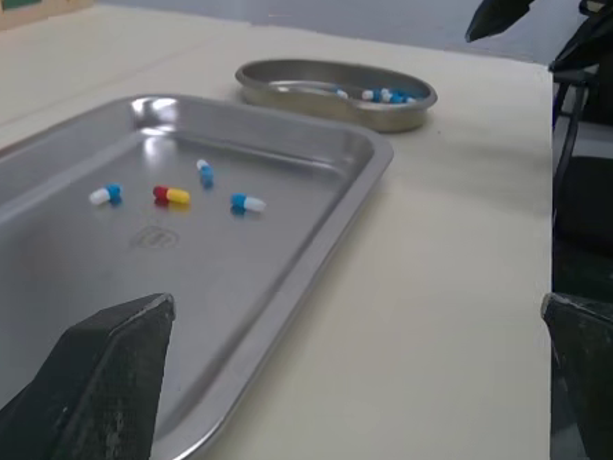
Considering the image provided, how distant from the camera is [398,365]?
21.1 cm

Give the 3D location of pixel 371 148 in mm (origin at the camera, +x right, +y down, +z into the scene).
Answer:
(42, -52, 350)

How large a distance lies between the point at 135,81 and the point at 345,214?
31.8 cm

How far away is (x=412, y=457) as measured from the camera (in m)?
0.17

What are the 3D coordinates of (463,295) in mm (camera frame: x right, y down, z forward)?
(74, 31, 255)

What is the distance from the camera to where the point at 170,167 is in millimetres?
358

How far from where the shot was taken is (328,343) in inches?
8.63

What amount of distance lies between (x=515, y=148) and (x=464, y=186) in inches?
3.81

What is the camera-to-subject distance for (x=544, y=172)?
0.39 metres

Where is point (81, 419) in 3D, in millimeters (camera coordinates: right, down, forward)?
(-26, 22, 62)

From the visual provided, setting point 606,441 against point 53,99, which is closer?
point 606,441

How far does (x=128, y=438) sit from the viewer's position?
0.08m

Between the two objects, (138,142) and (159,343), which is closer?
(159,343)

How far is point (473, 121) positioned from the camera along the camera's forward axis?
470mm

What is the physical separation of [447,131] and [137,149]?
242 mm

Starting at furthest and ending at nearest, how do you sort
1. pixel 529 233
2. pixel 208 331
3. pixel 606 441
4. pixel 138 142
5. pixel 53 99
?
pixel 53 99 > pixel 138 142 > pixel 529 233 > pixel 208 331 > pixel 606 441

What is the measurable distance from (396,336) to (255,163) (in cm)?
18.6

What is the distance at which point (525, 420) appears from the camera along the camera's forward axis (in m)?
0.19

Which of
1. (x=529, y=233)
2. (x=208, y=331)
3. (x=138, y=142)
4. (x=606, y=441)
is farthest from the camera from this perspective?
(x=138, y=142)

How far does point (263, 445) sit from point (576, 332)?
11.6 cm

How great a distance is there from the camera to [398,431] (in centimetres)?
18.4

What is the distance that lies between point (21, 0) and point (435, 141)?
54.4 cm

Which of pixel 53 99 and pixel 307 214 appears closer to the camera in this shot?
pixel 307 214
